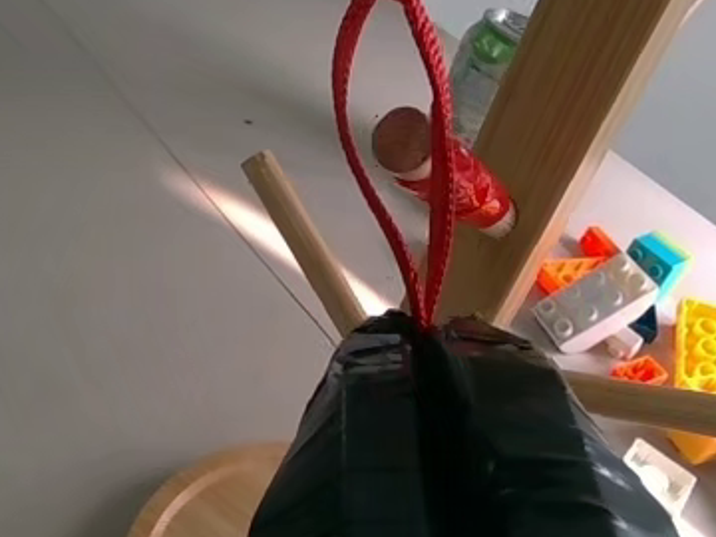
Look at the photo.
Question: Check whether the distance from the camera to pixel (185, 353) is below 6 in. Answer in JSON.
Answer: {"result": false}

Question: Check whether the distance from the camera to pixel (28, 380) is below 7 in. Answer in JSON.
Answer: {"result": false}

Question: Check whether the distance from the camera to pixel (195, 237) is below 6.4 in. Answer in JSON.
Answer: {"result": false}

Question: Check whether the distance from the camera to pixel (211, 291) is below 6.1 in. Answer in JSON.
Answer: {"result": false}

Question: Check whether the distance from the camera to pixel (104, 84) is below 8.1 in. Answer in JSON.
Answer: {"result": false}

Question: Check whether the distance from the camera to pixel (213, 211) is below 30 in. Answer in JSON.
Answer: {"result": true}

